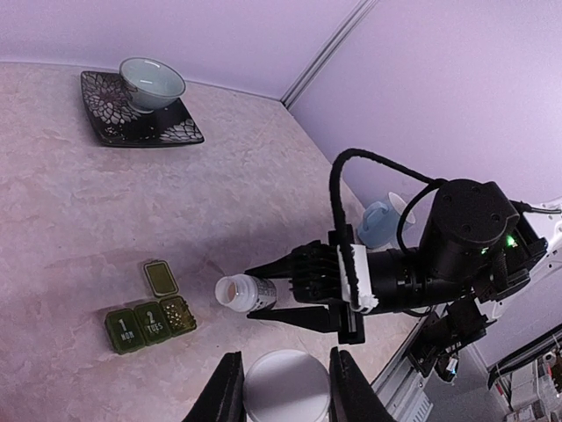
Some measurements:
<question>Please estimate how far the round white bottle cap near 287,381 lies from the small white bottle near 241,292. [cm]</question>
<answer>16.7 cm</answer>
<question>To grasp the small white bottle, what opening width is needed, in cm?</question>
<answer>3.1 cm</answer>
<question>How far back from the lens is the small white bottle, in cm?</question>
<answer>24.5 cm</answer>
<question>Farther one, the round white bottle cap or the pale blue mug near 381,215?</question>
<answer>the pale blue mug</answer>
